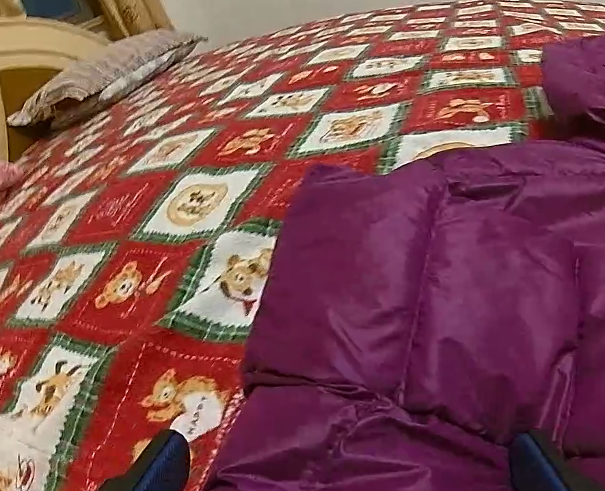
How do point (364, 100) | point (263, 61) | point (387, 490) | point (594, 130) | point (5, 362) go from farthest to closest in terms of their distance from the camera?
point (263, 61)
point (364, 100)
point (5, 362)
point (594, 130)
point (387, 490)

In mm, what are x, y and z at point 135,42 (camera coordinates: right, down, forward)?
(-546, -673, 1179)

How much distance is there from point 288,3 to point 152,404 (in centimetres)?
200.6

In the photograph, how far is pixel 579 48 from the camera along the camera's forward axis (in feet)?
0.883

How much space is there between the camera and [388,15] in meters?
0.891

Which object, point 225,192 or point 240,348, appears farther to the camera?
point 225,192

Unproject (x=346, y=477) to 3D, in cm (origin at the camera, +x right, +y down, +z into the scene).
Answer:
(1.0, 5.7, 9.2)

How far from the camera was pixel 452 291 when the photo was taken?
0.126m

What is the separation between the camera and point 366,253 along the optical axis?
0.143 meters

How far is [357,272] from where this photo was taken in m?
0.138

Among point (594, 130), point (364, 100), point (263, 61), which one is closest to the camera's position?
point (594, 130)

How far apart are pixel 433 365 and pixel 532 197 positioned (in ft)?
0.321

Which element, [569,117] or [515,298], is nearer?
[515,298]

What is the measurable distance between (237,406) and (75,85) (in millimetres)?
1110

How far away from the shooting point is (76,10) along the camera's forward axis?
1354 mm

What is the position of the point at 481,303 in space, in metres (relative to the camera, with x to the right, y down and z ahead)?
(0.055, 0.017, 0.121)

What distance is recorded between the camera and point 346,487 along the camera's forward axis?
0.089 metres

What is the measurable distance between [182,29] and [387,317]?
207.5cm

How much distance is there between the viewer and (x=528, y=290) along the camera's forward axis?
12.1cm

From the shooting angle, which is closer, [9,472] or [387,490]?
[387,490]

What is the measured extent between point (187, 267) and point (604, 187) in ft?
0.748

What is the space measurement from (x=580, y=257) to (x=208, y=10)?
7.160ft

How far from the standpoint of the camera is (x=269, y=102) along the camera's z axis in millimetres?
473
